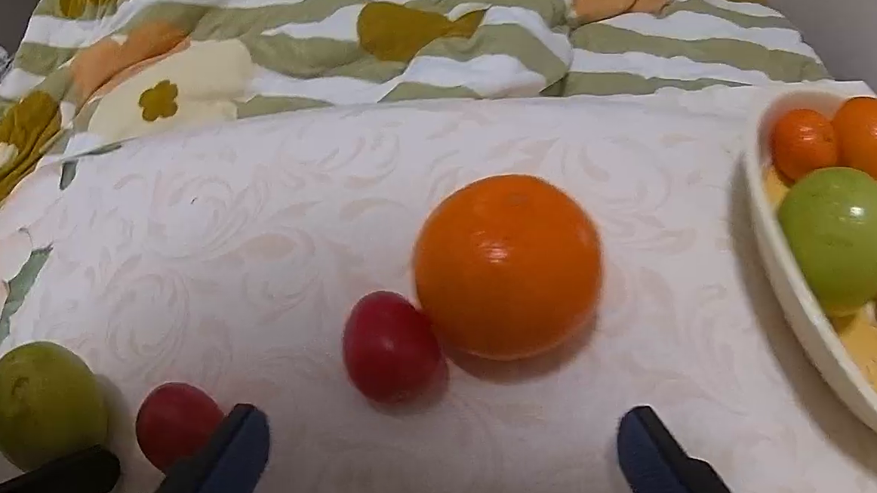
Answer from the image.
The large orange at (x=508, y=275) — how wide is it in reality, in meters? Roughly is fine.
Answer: ~0.05 m
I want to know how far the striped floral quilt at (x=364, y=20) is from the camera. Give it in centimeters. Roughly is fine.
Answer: ~54 cm
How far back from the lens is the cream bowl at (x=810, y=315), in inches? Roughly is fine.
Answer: ~4 in
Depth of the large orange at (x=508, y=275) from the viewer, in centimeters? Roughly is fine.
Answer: ~12 cm
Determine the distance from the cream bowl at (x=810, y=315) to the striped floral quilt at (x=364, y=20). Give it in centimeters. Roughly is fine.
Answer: ~60 cm
